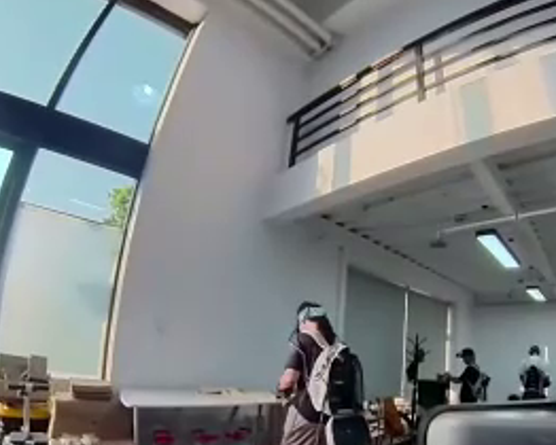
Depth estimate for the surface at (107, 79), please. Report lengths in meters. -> 2.825
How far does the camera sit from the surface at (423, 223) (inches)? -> 125.4
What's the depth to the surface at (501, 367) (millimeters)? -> 4269
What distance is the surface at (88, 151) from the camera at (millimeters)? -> 2566
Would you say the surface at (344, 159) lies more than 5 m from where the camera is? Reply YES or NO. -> NO
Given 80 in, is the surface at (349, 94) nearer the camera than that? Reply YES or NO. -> NO
